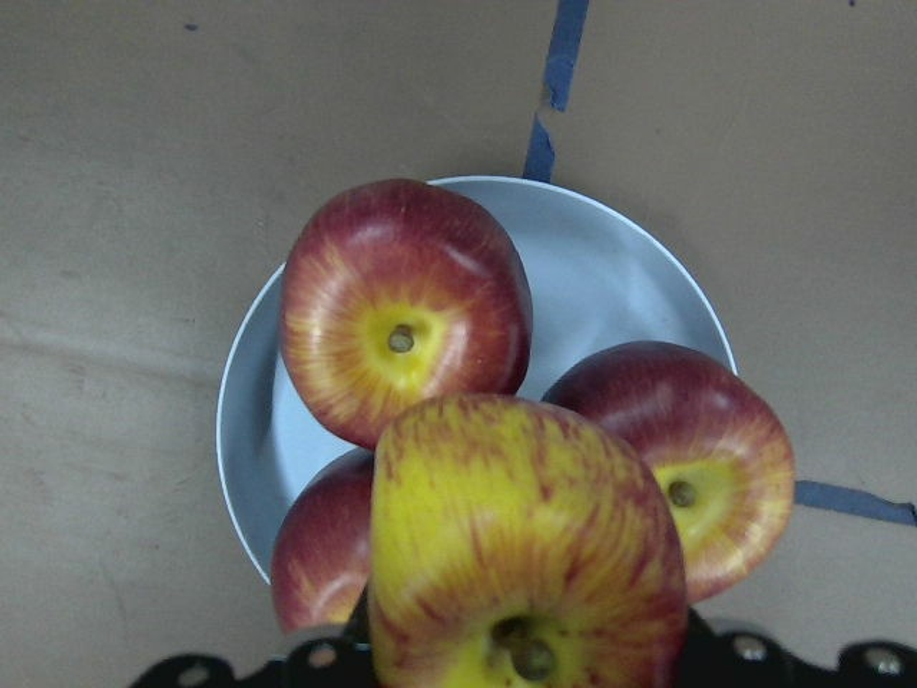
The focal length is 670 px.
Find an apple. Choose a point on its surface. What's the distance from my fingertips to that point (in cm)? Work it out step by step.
Where the fingertips would meet: pixel (510, 584), depth ≈ 16.0 cm
Apple: pixel (406, 297), depth ≈ 17.3 cm
Forward = object depth - fingertip depth = 17.3 - 16.0 = 1.3 cm
Right of the fingertips ≈ -2.6 cm
Down from the fingertips ≈ -7.0 cm
Distance = √(forward² + right² + down²) = √(1.3² + (-2.6)² + (-7.0)²) = 7.6 cm
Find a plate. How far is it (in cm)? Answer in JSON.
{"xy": [609, 287], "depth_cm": 23.8}
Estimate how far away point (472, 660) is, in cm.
11.1
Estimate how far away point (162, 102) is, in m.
0.233
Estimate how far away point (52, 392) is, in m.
0.250
